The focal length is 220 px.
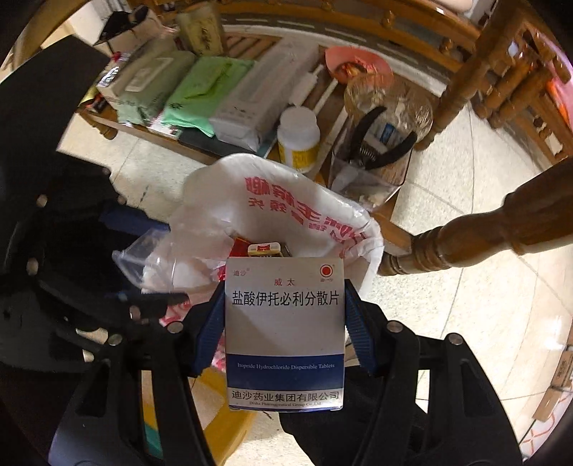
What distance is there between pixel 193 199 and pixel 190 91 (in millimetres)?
181

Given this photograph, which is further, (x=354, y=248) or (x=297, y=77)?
(x=297, y=77)

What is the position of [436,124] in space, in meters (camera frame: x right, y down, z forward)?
(0.337, -0.238, 0.367)

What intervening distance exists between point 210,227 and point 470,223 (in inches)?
11.99

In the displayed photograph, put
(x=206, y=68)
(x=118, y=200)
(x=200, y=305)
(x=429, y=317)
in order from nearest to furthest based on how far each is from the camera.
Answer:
(x=200, y=305), (x=118, y=200), (x=206, y=68), (x=429, y=317)

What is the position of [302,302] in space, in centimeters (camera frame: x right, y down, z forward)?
(0.8, 3.4, 10.1)

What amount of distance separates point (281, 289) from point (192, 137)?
0.29 metres

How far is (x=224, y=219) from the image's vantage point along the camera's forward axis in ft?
0.96

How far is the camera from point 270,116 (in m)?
0.26

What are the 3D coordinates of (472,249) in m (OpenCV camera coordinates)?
(0.183, 0.018, 0.159)

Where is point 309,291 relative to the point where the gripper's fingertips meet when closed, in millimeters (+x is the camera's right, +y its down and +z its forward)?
(10, -7, -26)

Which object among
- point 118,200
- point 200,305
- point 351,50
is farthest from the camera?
point 351,50

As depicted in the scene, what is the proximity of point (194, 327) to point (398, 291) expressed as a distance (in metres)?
0.45

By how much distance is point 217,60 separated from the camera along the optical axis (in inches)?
10.76

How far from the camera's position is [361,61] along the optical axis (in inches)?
12.82

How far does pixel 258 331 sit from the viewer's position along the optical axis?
0.10 metres

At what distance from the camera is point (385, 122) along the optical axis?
0.20 meters

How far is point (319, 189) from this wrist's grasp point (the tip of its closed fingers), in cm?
13.5

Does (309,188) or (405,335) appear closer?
(405,335)

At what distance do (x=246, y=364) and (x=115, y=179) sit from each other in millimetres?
687

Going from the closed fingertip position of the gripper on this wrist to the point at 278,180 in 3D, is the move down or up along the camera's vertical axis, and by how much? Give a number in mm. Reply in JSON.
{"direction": "up", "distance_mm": 96}

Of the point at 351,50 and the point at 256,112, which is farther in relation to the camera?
the point at 351,50

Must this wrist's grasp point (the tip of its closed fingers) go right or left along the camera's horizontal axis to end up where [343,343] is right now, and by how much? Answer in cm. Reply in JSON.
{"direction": "right", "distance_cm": 2.6}

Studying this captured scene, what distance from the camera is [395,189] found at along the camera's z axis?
0.20 meters

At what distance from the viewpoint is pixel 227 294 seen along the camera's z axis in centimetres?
10.3

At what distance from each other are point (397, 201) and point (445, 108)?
0.25m

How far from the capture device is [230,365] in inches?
3.58
